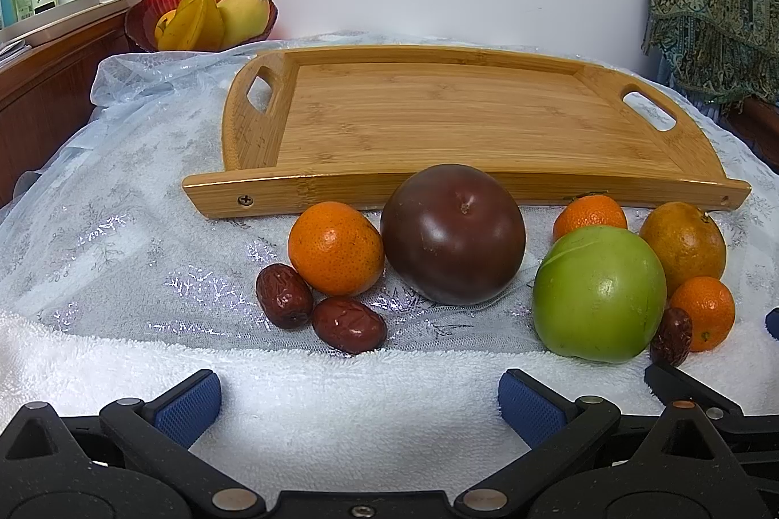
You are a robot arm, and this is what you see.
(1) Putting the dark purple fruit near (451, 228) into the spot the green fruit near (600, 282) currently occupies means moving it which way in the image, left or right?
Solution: Right.
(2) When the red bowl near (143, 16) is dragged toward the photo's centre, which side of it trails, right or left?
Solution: Left.
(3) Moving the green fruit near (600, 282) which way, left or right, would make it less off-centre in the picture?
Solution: Left.
